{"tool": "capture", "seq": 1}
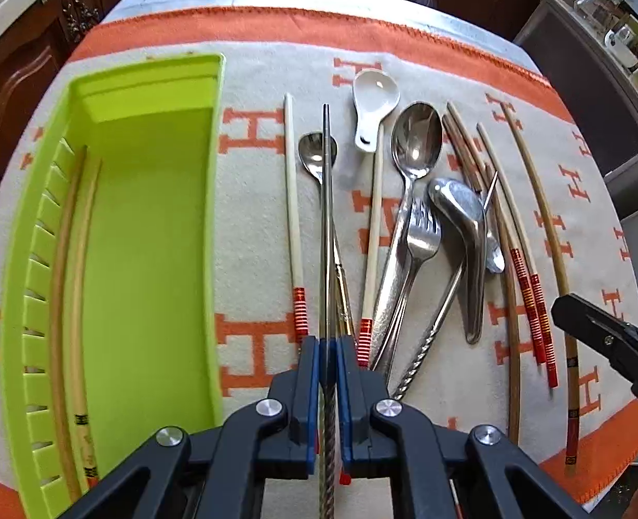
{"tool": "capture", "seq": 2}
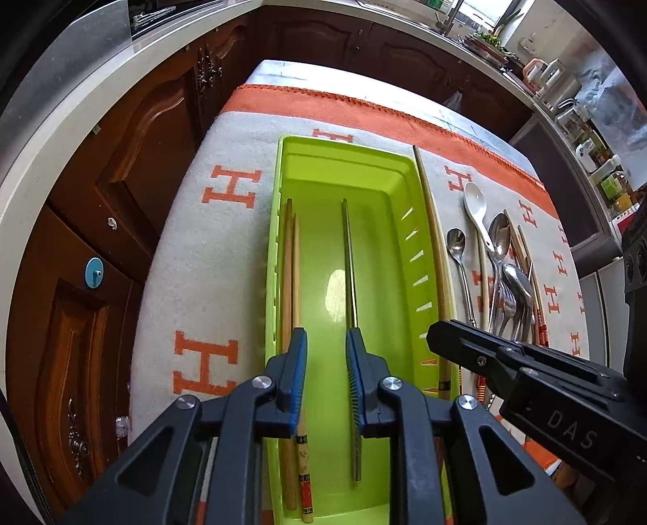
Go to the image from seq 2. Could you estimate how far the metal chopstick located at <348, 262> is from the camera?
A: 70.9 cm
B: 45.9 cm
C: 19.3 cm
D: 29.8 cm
C
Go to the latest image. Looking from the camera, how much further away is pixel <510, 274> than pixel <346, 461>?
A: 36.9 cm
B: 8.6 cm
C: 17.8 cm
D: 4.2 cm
B
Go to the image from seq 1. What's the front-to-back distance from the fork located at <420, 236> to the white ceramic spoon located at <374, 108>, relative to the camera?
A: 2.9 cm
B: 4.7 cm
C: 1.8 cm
B
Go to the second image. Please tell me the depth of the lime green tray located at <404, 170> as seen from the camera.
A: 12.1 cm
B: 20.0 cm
B
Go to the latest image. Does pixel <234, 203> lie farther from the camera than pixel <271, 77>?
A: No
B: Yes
A
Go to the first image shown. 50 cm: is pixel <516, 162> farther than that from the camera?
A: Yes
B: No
B
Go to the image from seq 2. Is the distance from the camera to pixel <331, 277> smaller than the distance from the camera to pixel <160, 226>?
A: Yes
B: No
A
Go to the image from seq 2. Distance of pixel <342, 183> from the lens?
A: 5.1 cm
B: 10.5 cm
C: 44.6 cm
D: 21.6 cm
D
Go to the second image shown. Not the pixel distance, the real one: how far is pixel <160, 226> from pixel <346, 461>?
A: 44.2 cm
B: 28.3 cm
A
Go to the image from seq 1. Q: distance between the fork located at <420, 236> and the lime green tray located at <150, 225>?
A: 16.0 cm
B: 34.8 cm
A
